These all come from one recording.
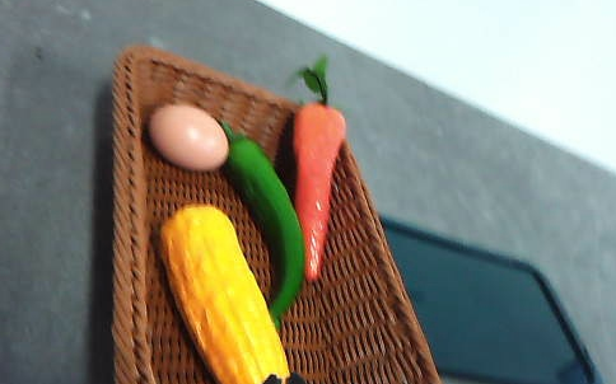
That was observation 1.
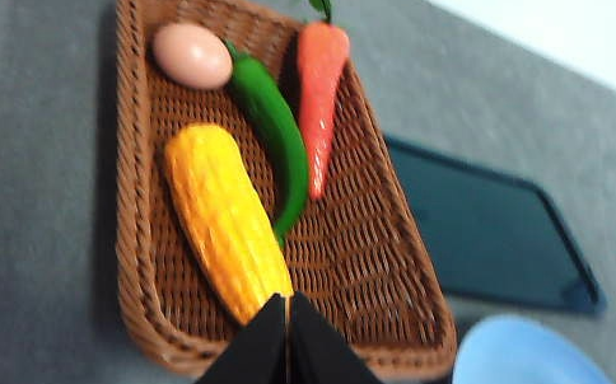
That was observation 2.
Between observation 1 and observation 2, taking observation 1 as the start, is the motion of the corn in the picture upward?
yes
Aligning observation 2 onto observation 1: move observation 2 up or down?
down
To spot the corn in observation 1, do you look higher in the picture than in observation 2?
no
